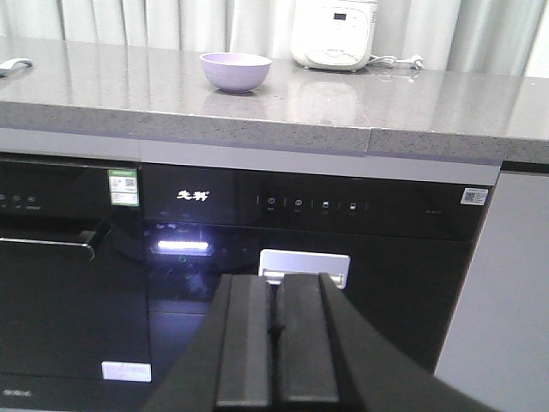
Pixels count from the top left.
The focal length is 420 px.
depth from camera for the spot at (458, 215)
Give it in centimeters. ~74.5 cm
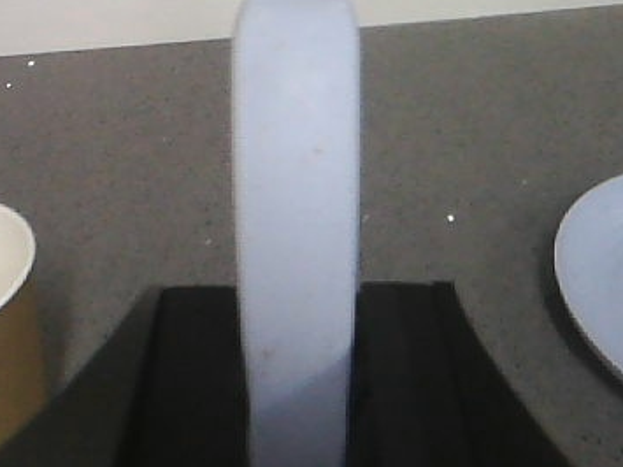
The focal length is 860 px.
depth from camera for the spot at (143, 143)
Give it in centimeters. ~66.4 cm
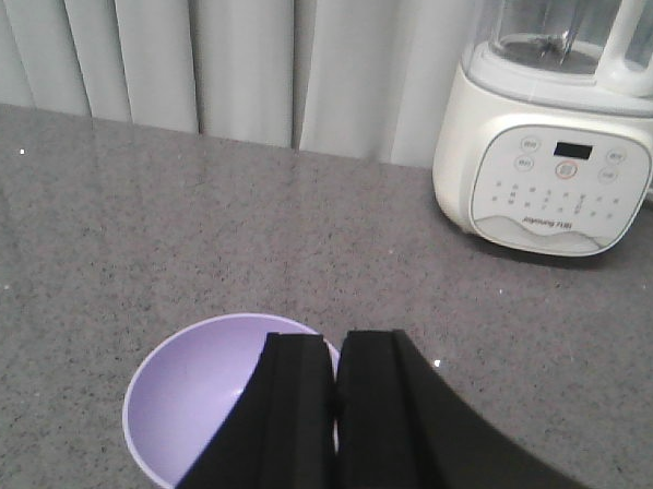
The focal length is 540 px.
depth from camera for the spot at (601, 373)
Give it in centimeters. ~44.0 cm
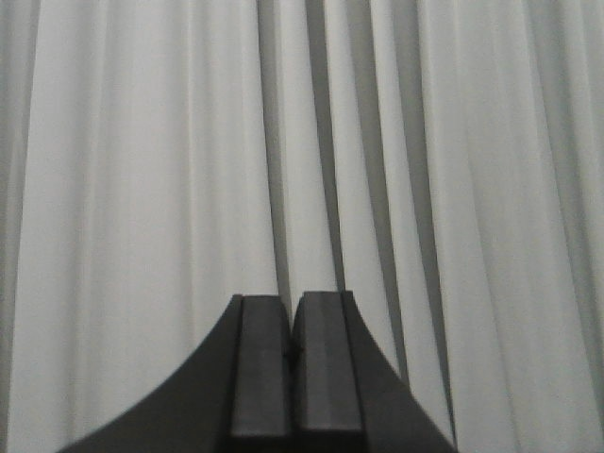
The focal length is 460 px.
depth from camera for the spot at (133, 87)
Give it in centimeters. ~86.6 cm
